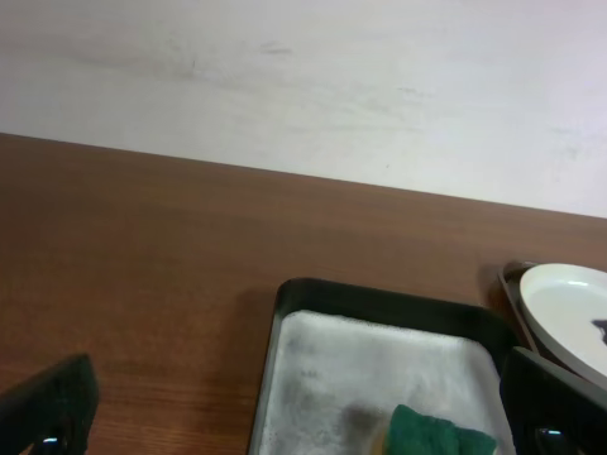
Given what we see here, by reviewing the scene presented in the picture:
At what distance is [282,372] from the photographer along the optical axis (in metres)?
0.295

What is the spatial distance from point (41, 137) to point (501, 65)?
66.5cm

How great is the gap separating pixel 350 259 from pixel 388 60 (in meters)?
0.289

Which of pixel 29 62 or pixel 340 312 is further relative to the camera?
pixel 29 62

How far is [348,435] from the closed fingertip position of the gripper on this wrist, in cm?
19.5

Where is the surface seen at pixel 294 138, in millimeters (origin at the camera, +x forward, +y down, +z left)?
(603, -131, 14)

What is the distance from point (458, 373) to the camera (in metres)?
0.320

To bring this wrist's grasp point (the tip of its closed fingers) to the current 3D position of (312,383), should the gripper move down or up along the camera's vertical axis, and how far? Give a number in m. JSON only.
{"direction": "down", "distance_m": 0.077}

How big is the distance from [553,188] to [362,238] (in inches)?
14.34

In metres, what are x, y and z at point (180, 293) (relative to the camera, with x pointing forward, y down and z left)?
(0.359, 0.058, 0.108)

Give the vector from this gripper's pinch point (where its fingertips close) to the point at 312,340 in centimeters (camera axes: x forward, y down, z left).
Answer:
(23.2, 5.6, -0.9)

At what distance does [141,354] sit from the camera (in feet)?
0.973

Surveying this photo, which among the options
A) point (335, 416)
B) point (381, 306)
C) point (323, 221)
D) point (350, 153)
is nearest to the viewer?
point (335, 416)

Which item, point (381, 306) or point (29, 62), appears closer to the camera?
point (381, 306)

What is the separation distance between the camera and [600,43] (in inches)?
21.35

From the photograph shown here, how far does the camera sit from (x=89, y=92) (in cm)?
57.1

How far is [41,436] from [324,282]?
0.275m

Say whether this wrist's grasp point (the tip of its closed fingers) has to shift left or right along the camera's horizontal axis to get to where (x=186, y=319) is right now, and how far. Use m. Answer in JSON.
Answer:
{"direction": "left", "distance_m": 0.094}

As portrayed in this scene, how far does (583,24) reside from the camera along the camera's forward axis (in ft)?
1.744

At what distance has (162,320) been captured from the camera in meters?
0.329

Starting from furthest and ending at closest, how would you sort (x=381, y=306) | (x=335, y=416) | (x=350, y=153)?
(x=350, y=153) → (x=381, y=306) → (x=335, y=416)

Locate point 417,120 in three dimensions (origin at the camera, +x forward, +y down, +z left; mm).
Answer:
(591, -154, -165)

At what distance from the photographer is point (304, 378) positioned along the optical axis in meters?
0.294

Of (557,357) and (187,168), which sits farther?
(187,168)

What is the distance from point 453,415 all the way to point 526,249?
0.320 m

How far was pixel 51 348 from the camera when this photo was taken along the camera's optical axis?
0.290m

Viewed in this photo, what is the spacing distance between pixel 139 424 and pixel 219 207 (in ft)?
0.953
